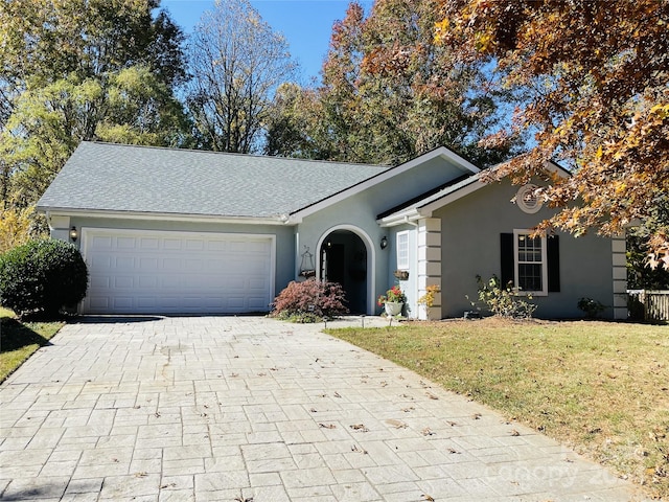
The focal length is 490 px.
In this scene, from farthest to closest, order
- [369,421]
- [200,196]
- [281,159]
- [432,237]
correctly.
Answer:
[281,159] > [200,196] > [432,237] > [369,421]

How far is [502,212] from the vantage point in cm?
1278

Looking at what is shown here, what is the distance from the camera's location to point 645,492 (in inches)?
125

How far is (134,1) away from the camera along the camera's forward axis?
28172 mm

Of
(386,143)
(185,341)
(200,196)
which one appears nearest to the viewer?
(185,341)

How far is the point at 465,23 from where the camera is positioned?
495cm

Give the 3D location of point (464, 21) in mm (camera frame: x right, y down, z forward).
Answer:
(1301, -2293, 4934)

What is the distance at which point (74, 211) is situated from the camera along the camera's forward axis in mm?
12383

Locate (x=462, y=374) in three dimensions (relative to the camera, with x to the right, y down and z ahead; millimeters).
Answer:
(1631, 1578, 6289)

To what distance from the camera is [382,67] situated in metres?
6.26

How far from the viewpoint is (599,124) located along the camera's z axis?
237 inches

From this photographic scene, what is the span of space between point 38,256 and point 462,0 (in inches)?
398

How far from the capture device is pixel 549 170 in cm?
1268

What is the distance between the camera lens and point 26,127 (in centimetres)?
2409

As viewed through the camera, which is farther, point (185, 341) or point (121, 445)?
point (185, 341)

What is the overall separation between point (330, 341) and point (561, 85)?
215 inches

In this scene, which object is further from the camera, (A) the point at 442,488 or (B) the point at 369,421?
(B) the point at 369,421

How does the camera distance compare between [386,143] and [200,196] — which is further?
[386,143]

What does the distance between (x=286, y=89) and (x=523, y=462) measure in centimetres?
2822

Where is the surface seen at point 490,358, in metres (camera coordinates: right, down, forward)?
(2.30, 1.57, 7.25)

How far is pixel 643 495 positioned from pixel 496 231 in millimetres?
10038

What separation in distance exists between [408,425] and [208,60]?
28.0m

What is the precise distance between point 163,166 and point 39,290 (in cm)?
640
